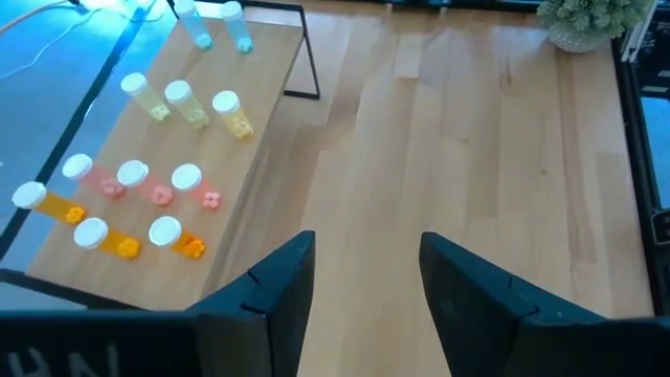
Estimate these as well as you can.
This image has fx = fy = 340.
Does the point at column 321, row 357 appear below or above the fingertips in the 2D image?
below
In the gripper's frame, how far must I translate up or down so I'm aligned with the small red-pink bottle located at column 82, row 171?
down 39 mm
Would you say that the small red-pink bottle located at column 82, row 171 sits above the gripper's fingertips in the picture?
yes
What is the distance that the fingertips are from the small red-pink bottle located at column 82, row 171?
350 mm
